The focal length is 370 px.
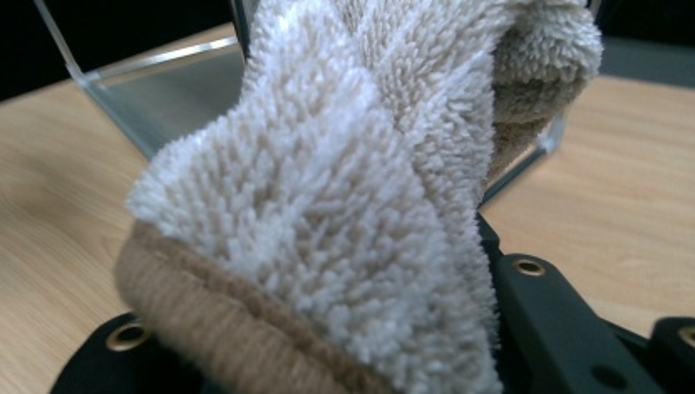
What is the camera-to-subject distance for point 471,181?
0.072 m

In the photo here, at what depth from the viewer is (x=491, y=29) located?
7.1cm

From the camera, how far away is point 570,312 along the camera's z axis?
66mm

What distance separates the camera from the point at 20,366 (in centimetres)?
17.9

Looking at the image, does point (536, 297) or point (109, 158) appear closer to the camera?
point (536, 297)

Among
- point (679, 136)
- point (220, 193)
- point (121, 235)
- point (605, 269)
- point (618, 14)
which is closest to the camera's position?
point (220, 193)

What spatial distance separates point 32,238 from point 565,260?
1.145 feet

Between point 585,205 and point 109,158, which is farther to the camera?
point 109,158

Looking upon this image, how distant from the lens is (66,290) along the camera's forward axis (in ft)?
0.702

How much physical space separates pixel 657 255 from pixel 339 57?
9.85 inches

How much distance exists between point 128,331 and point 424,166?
2.51 inches

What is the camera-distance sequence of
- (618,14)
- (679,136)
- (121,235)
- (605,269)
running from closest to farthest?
(605,269) < (121,235) < (679,136) < (618,14)

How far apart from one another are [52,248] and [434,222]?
27.7cm

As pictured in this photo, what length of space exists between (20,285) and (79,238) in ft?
0.133

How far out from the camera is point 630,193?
263 millimetres

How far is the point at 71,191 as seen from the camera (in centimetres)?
28.8

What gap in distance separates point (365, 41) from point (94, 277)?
0.230m

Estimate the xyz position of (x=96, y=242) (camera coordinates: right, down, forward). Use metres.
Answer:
(-0.169, 0.030, 0.244)

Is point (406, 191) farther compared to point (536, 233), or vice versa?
point (536, 233)

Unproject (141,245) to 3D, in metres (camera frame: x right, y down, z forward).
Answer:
(-0.034, 0.008, 0.059)

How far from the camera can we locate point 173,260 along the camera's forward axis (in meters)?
0.057

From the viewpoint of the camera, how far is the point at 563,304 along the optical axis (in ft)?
0.225

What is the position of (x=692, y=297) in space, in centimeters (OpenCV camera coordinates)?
(18.7, 5.4, 19.5)
